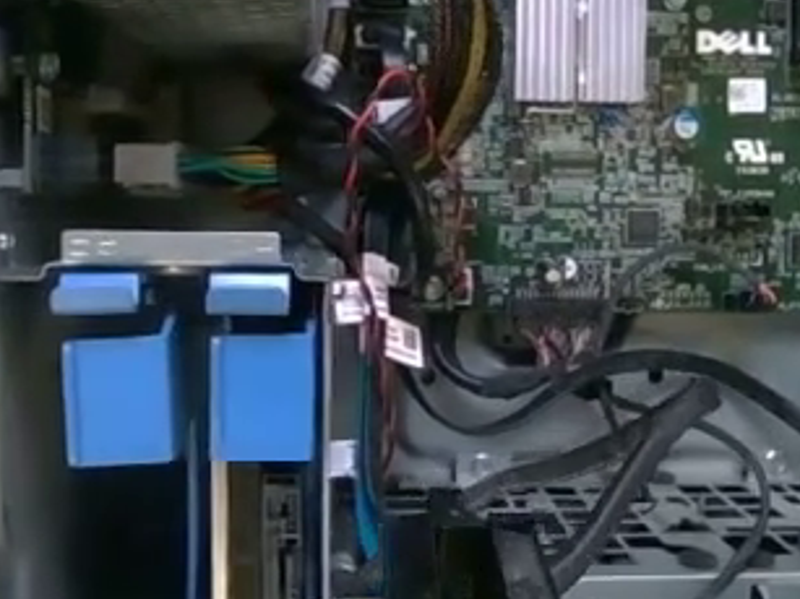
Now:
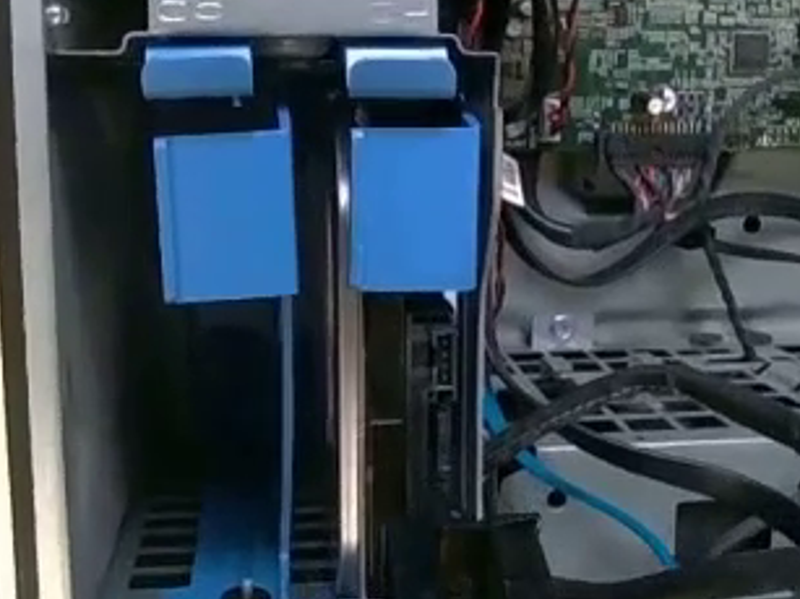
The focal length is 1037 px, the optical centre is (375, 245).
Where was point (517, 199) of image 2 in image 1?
[414, 360]
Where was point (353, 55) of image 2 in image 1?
[214, 281]
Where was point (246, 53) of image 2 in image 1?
[134, 279]
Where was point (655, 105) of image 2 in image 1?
[553, 274]
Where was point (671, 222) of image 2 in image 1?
[568, 376]
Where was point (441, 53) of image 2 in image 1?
[282, 279]
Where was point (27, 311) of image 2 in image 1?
out of view
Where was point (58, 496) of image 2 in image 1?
out of view
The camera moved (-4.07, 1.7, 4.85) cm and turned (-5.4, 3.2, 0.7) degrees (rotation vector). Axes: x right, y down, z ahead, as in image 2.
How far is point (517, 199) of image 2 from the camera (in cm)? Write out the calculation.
In image 1: (414, 360)
Lens distortion: small
With the camera's turn undone = (414, 360) rotated by (5.4, -3.2, -0.7) degrees = (357, 262)
Shift in x = 357 - 517 = -160 px
Pixels from centre = 357 - 375 = -18 px
Depth = (focal length * move right - pixels from centre * move ahead) / shift = (1037 * (-4.07) - (-18) * 4.85) / (-160) = (-4220.59 - (-87.3)) / (-160) = -4133.29 / (-160) = 25.8 cm
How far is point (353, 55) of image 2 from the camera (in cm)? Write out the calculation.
In image 1: (214, 281)
Lens distortion: small
With the camera's turn undone = (214, 281) rotated by (5.4, -3.2, -0.7) degrees = (154, 185)
Shift in x = 154 - 353 = -199 px
Pixels from centre = 154 - 375 = -221 px
Depth = (focal length * move right - pixels from centre * move ahead) / shift = (1037 * (-4.07) - (-221) * 4.85) / (-199) = (-4220.59 - (-1071.85)) / (-199) = -3148.74 / (-199) = 15.8 cm
